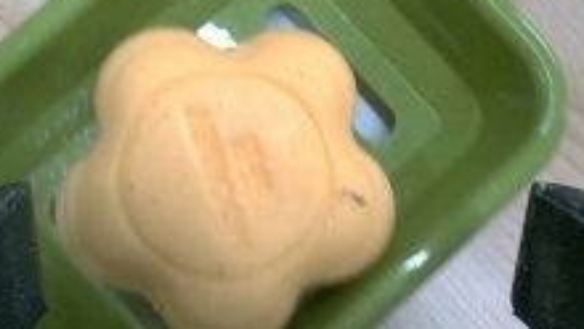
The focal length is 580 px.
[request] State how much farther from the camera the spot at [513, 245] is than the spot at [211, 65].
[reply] 1.8 inches.
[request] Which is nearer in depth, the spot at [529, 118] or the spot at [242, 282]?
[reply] The spot at [242, 282].
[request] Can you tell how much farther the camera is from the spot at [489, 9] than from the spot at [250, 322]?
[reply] 0.9 inches.
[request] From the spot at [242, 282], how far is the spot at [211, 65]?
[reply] 1.6 inches.
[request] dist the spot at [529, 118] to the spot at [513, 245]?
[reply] 1.7 inches.
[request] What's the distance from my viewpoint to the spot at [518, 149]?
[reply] 4.8 inches.
